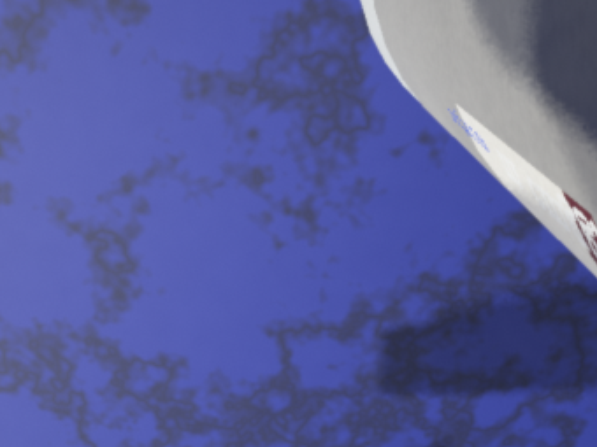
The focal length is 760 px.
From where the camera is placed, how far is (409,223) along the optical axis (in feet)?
0.44

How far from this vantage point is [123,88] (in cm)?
12.3

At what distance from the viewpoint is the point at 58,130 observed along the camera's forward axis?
12.5 cm

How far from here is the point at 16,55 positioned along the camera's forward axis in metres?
0.12

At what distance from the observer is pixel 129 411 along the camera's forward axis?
14.4 cm

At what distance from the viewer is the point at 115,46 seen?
0.12 meters
